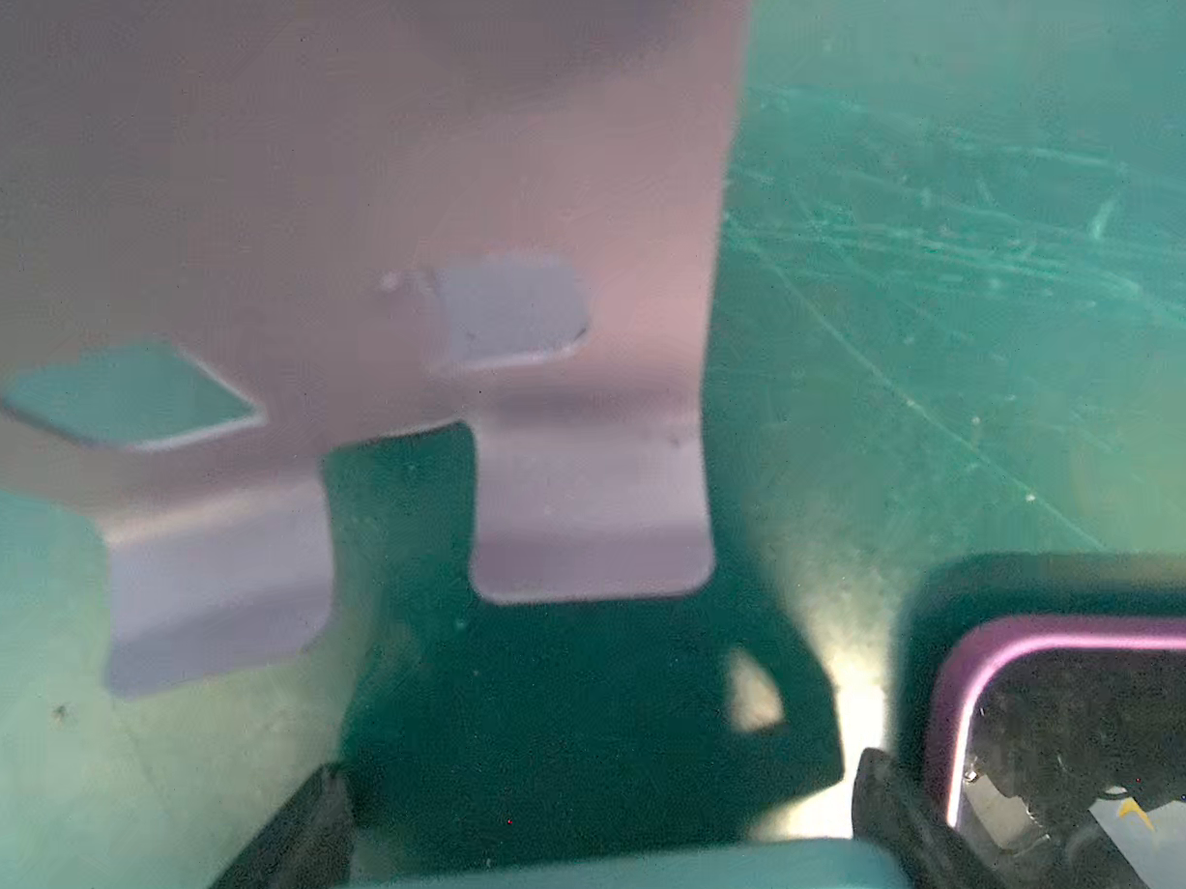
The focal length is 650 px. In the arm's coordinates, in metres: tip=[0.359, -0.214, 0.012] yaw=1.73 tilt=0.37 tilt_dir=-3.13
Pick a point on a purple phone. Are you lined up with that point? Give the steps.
Purple phone: at (1181, 774)
Where the gripper would land: (583, 778)
Gap right in the picture ≈ 0.087 m
Gap up in the picture ≈ 0.002 m
Picture right, in the arm's axes = (cos(yaw), sin(yaw)) = (cos(1.73), sin(1.73)) = (-0.159, 0.987)
Picture up, in the arm's axes = (-sin(yaw), cos(yaw)) = (-0.987, -0.159)
Move = gap right × picture right + gap up × picture up = 0.087 × (-0.159, 0.987) + 0.002 × (-0.987, -0.159) = (-0.016, 0.086) m
Goal = tip + move = (0.359, -0.214) + (-0.016, 0.086) = (0.343, -0.128) m
Length of the move = √((-0.016)² + 0.086²) = 0.087 m
Lined up (within 0.02 m)? 0.087 ≥ 0.02, so no
